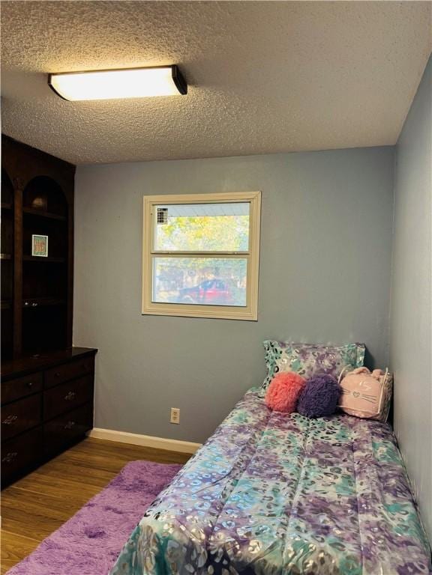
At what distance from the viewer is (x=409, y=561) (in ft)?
4.50

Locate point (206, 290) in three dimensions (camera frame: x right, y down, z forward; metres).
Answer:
(-0.08, 0.02, 3.47)

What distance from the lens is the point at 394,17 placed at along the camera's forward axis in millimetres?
1496

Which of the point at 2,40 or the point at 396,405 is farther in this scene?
the point at 396,405

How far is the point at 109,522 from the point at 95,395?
1450 mm

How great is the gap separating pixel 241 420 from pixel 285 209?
1617 mm

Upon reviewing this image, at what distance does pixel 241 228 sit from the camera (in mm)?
3363

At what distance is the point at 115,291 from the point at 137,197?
2.79 feet

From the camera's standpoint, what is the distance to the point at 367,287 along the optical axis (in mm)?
3047

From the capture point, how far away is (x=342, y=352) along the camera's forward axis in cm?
298

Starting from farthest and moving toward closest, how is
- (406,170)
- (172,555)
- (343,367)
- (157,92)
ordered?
(343,367) > (406,170) > (157,92) > (172,555)

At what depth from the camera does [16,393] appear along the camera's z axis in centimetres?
283

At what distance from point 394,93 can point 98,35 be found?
56.9 inches

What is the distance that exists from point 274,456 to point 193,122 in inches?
78.3

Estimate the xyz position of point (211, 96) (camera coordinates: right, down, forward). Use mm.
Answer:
(-26, -1010, 2205)

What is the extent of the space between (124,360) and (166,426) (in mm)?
670

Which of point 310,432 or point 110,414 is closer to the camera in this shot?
point 310,432

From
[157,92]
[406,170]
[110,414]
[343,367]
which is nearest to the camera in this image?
[157,92]

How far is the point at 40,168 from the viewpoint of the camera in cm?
334

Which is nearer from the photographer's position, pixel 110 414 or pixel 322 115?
pixel 322 115

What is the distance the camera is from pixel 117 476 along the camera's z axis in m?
3.01

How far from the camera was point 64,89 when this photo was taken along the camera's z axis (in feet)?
6.75

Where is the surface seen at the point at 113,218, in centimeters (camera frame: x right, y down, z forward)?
(-90, -60, 367)
